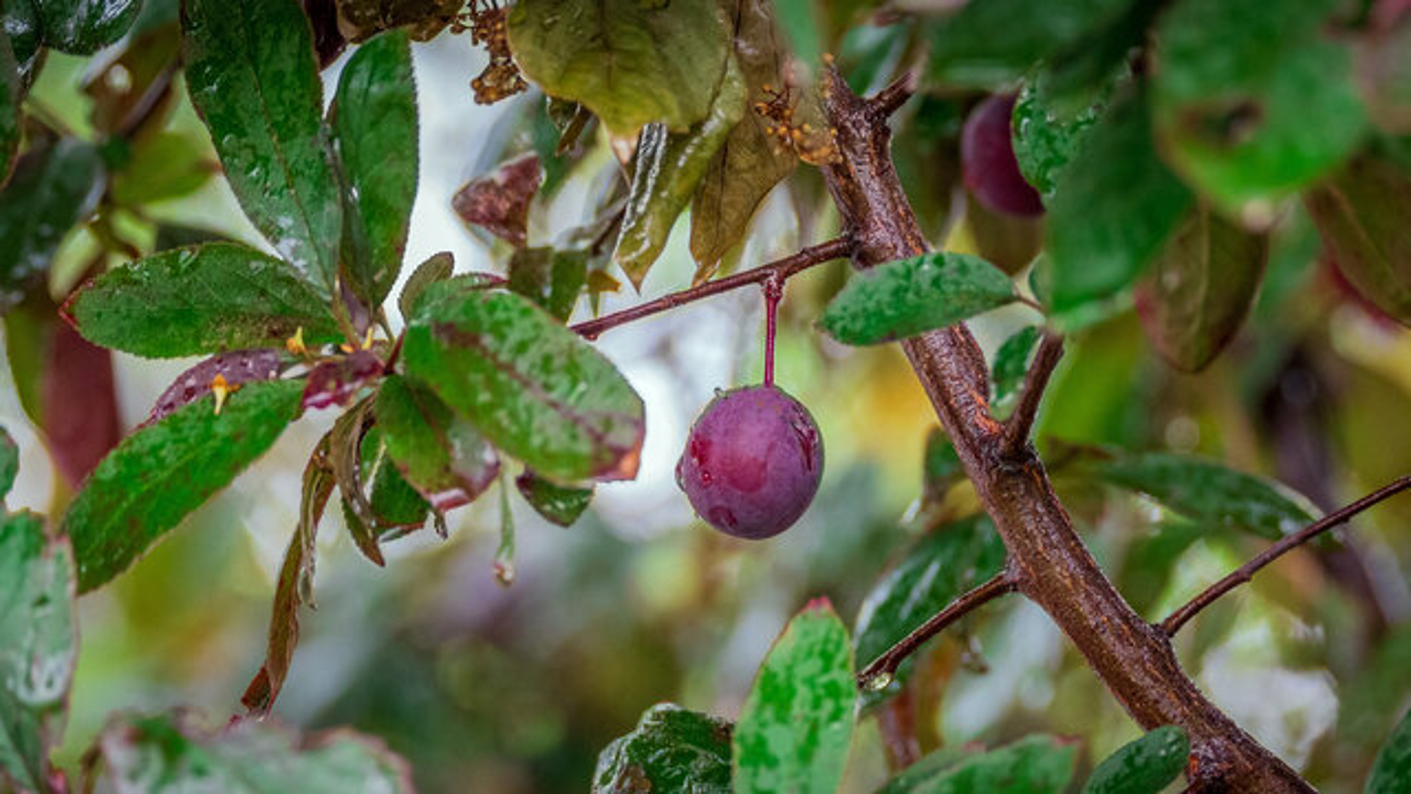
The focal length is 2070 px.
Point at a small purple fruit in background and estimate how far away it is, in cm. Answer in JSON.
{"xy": [752, 462], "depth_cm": 36.0}
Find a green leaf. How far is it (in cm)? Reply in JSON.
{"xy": [199, 303], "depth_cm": 33.3}
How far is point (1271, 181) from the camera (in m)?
0.24
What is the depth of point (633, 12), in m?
0.34
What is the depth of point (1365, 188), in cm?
31.1
